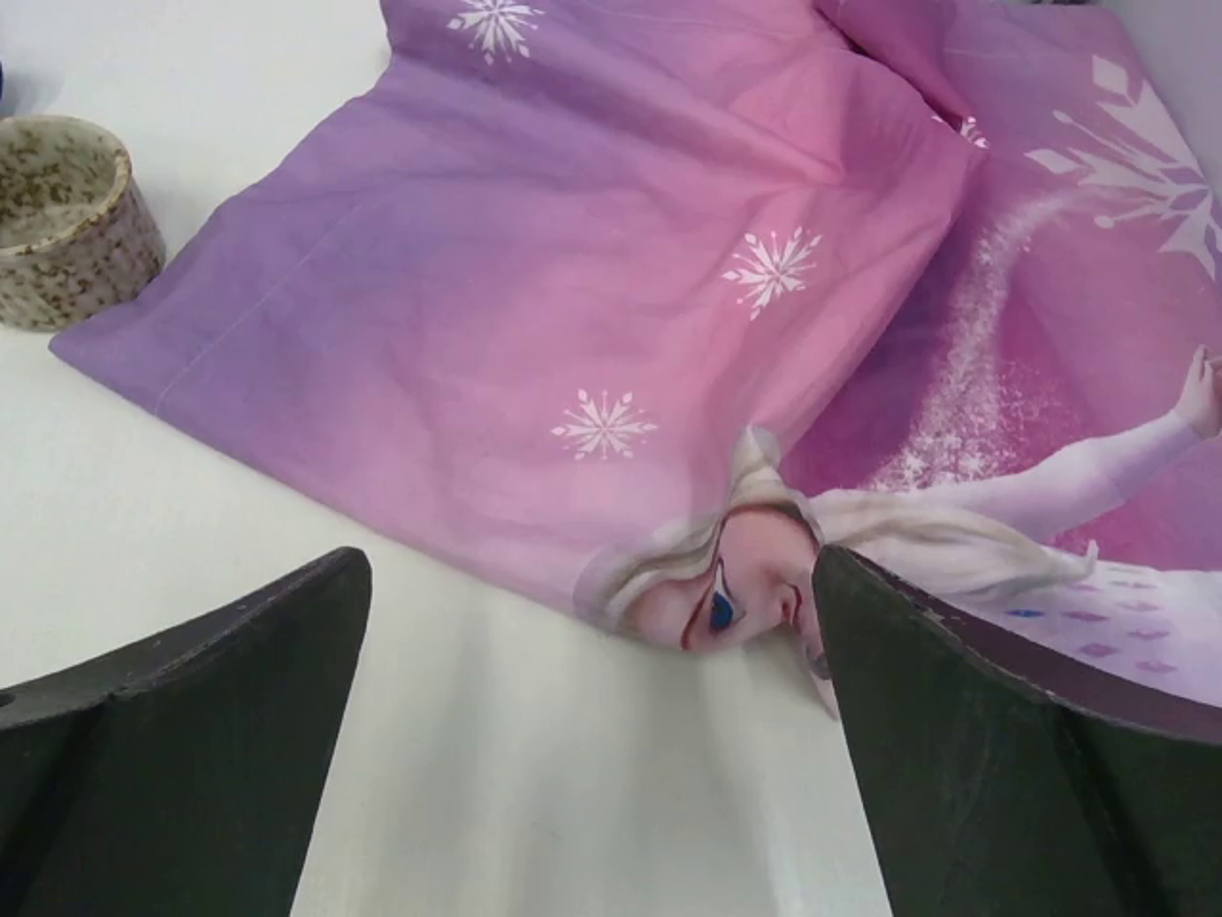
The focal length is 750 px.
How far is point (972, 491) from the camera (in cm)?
25.8
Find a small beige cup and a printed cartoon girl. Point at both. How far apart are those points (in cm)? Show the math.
Small beige cup: at (83, 247), depth: about 24.6 cm
Printed cartoon girl: at (715, 581), depth: about 21.0 cm
Gap across the image: about 23.0 cm
Depth gap = 24.6 - 21.0 = 3.6 cm
Straight-line distance = sqrt(gap across the image^2 + depth gap^2) = sqrt(23.0^2 + 3.6^2) = 23.3 cm
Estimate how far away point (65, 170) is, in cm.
27.7
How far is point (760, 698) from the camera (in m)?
0.215
